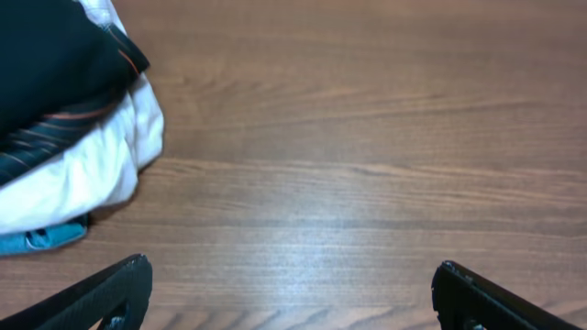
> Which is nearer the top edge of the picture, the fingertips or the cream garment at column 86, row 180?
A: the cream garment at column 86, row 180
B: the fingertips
A
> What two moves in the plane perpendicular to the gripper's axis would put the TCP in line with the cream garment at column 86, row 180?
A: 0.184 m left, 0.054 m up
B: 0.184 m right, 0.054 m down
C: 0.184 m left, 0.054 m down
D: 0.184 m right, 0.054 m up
C
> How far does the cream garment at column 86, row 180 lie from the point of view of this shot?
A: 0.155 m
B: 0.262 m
B
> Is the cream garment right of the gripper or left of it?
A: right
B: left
B
